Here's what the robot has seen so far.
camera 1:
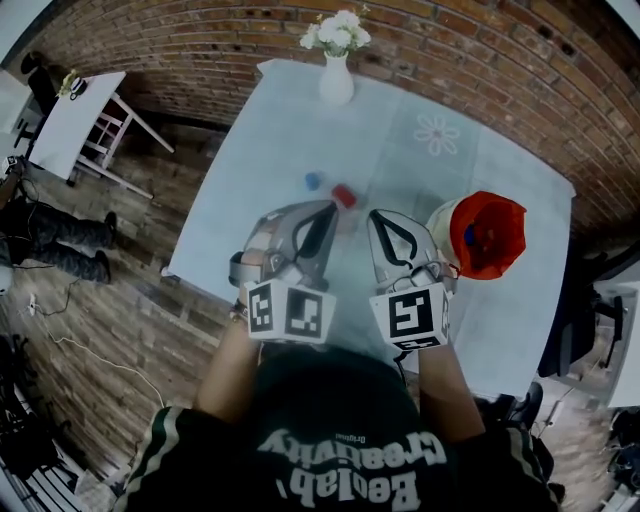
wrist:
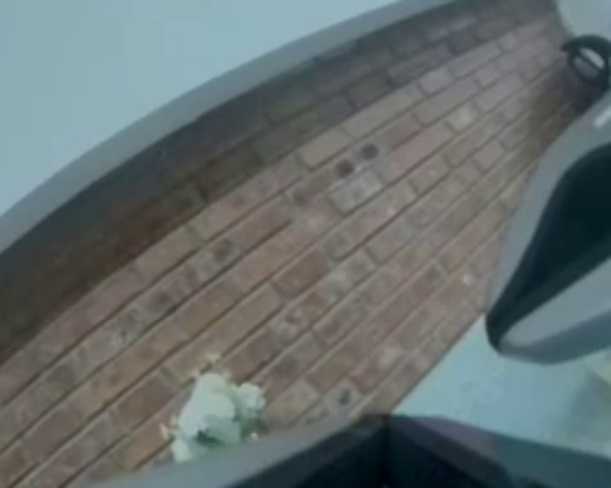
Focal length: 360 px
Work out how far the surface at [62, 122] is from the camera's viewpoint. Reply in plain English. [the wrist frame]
About 47.6 cm from the camera.
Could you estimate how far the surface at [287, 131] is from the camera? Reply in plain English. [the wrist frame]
Looks like 68.9 cm.
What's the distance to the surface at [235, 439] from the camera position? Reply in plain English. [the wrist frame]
Maybe 45.3 cm.
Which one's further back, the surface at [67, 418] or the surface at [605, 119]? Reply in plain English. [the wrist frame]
the surface at [67, 418]
